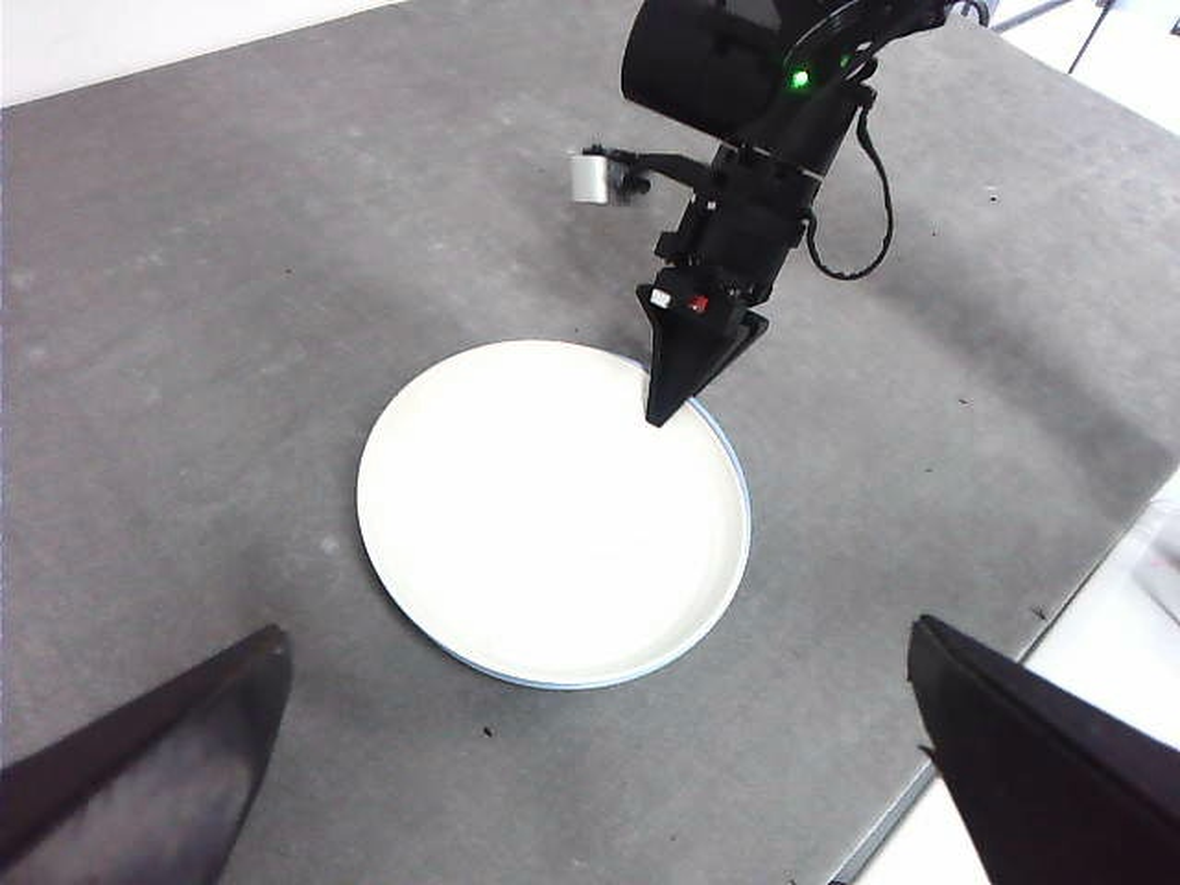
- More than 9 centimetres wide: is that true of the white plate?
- yes
